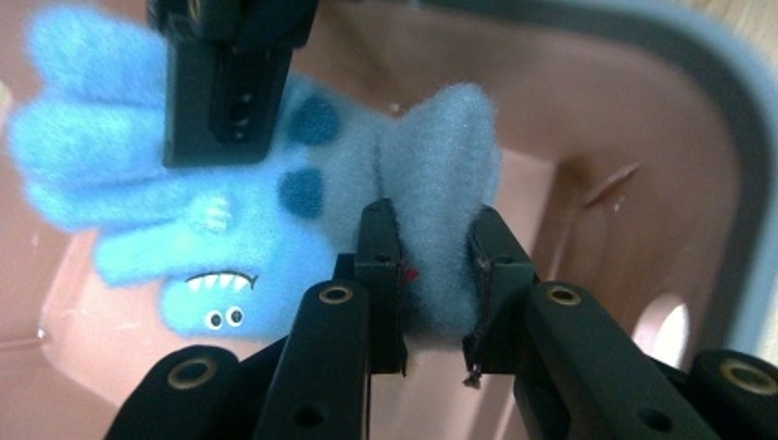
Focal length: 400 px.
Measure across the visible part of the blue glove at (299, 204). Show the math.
Physical span ≈ 10.6 cm
Edge pixels: (11, 147), (465, 238)
Apparent span = √((465 - 11)² + (238 - 147)²) = 463 px
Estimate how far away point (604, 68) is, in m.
0.101
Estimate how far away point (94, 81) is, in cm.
9.3
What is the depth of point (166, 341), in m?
0.195
